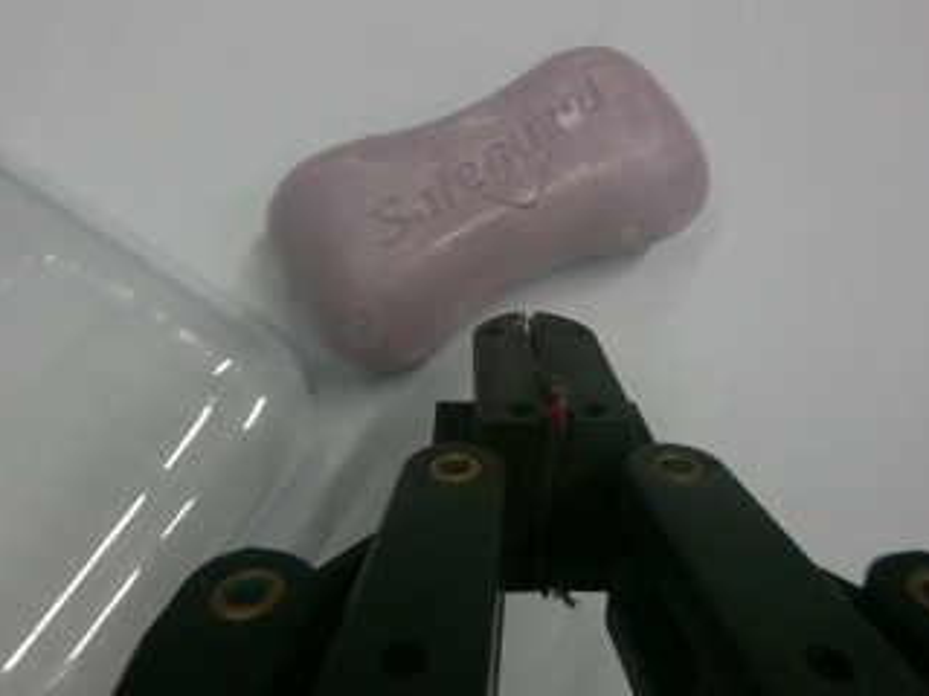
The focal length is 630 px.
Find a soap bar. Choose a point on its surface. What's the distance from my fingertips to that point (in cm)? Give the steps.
Where the fingertips would meet: pixel (524, 390), depth: about 11.4 cm
Soap bar: pixel (489, 204), depth: about 12.4 cm
Forward = object depth - fingertip depth = 12.4 - 11.4 = 1.0 cm
Right of the fingertips: about -0.6 cm
Down from the fingertips: about -3.6 cm
Total distance = sqrt(forward^2 + right^2 + down^2) = sqrt(1.0^2 + (-0.6)^2 + (-3.6)^2) = 3.8 cm
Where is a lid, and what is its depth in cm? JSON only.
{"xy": [42, 421], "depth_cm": 13.6}
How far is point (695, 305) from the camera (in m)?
0.15
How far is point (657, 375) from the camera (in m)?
0.14
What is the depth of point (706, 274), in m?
0.15
